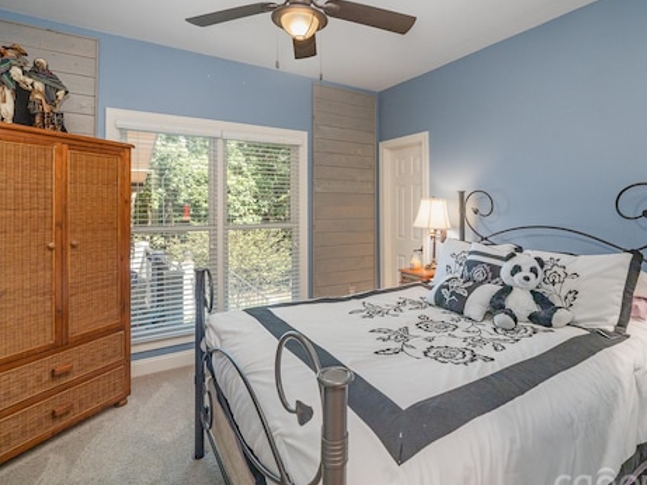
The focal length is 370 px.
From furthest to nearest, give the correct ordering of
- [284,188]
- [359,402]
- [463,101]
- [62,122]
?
[284,188] → [463,101] → [62,122] → [359,402]

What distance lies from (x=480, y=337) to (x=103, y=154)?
2.56m

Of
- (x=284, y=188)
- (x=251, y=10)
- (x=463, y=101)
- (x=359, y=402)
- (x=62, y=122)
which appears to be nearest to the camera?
(x=359, y=402)

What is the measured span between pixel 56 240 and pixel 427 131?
3119 mm

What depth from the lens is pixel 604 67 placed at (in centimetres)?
219

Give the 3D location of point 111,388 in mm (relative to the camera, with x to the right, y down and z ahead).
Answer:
(-1407, 978, 2661)

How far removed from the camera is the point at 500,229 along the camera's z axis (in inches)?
115

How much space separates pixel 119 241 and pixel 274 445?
6.80ft

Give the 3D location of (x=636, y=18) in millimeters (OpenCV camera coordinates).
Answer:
(1921, -1371, 2014)

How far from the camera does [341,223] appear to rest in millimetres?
4088

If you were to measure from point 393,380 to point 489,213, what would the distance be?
2221 millimetres

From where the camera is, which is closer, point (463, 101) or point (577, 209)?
point (577, 209)

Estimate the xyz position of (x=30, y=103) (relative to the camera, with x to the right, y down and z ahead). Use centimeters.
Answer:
(-176, -85, 234)

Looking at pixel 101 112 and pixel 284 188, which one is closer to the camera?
pixel 101 112

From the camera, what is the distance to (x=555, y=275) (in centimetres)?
202

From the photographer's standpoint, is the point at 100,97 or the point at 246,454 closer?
the point at 246,454

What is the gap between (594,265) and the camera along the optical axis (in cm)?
193

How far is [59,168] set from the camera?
7.55ft

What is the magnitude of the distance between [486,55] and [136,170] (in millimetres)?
3086

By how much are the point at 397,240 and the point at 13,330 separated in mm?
3294

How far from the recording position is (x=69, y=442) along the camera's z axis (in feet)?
7.70

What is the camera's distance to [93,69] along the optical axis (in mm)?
2913

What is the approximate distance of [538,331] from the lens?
1.77 meters
